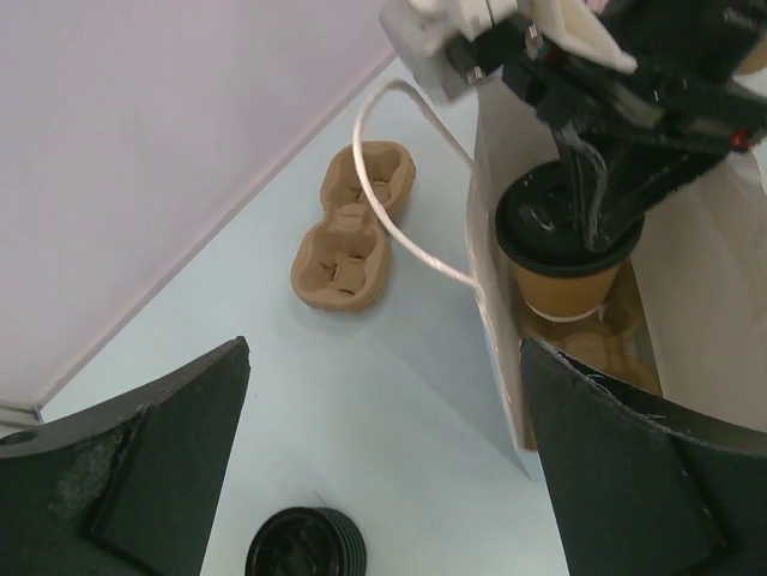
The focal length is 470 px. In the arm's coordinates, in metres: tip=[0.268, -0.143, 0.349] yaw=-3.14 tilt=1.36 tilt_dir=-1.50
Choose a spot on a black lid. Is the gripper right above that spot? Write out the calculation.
Black lid: pixel (302, 540)
Where the gripper would land: (503, 464)
Offset right in the picture ≈ -0.171 m
Offset up in the picture ≈ -0.063 m
Picture right, in the arm's axes = (cos(yaw), sin(yaw)) = (cos(-3.14), sin(-3.14)) = (-1.000, -0.002)
Picture up, in the arm's axes = (-sin(yaw), cos(yaw)) = (0.002, -1.000)
Move = offset right × picture right + offset up × picture up = -0.171 × (-1.000, -0.002) + (-0.063) × (0.002, -1.000) = (0.171, 0.063) m
Target = tip + move = (0.268, -0.143) + (0.171, 0.063) = (0.439, -0.080) m
Distance to move = √(0.171² + 0.063²) = 0.182 m
Lined up (within 0.02 m)? 0.182 ≥ 0.02, so no
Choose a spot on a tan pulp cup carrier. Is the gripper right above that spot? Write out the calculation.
Tan pulp cup carrier: pixel (342, 267)
Where the gripper would land: (503, 464)
Offset right in the picture ≈ -0.159 m
Offset up in the picture ≈ 0.222 m
Picture right, in the arm's axes = (cos(yaw), sin(yaw)) = (cos(-3.14), sin(-3.14)) = (-1.000, -0.002)
Picture up, in the arm's axes = (-sin(yaw), cos(yaw)) = (0.002, -1.000)
Move = offset right × picture right + offset up × picture up = -0.159 × (-1.000, -0.002) + 0.222 × (0.002, -1.000) = (0.159, -0.222) m
Target = tip + move = (0.268, -0.143) + (0.159, -0.222) = (0.427, -0.365) m
Distance to move = √(0.159² + (-0.222)²) = 0.273 m
Lined up (within 0.02 m)? 0.273 ≥ 0.02, so no
